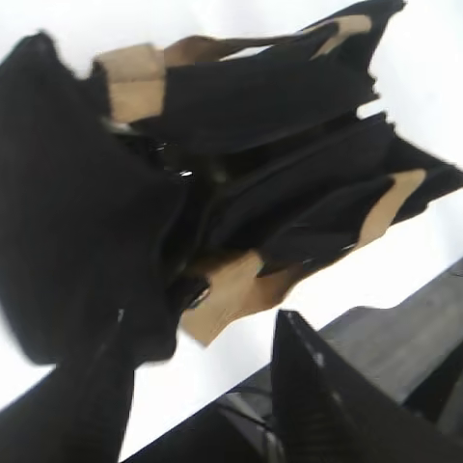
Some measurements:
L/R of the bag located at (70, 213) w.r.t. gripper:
left
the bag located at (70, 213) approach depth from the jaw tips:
0.10 m
